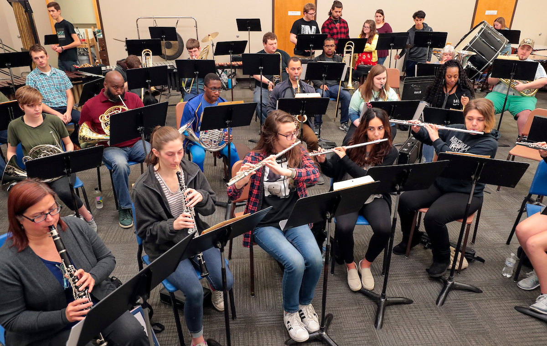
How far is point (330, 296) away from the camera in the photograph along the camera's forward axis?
9.03 ft

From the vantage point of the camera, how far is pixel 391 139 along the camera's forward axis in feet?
9.57

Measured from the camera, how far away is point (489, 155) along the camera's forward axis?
2576 mm

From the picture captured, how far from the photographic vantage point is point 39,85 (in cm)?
436

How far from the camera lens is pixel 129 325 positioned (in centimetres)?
185

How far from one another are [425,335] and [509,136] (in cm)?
468

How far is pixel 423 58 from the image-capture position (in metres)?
7.61

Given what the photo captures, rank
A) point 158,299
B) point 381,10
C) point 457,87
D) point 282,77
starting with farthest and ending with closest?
point 381,10
point 282,77
point 457,87
point 158,299

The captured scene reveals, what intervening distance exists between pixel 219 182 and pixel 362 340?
8.36 feet

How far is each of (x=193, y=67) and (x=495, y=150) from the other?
3937 millimetres

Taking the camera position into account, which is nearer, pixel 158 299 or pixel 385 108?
pixel 158 299

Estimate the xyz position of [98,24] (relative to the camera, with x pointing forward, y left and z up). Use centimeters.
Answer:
(845, 400, 340)

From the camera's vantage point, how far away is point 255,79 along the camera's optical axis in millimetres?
5812

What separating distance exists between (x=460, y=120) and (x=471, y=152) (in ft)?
2.84

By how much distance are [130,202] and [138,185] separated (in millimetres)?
1527

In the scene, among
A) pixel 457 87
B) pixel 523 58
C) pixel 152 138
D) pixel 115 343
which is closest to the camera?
pixel 115 343

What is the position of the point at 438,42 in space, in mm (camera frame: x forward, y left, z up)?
(6961, -3103, 2464)

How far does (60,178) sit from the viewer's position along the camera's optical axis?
127 inches

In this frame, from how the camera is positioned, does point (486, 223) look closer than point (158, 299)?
No

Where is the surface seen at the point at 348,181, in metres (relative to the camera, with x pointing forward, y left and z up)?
(2.09, -0.42, -0.05)

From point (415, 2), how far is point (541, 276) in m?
8.12

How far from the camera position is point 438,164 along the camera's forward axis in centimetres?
236

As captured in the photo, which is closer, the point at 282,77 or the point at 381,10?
the point at 282,77
